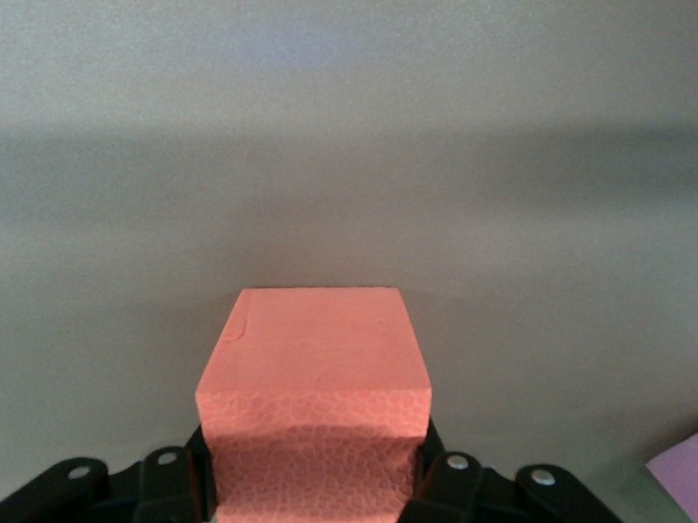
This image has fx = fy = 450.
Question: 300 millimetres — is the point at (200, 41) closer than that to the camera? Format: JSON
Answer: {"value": true}

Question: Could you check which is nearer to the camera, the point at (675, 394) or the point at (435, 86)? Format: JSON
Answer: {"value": "point at (435, 86)"}

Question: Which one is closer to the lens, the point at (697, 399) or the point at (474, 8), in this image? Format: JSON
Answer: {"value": "point at (474, 8)"}

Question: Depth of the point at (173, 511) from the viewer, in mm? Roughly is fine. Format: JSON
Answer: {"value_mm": 87}

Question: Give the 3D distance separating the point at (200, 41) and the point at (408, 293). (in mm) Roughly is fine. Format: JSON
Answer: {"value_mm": 108}

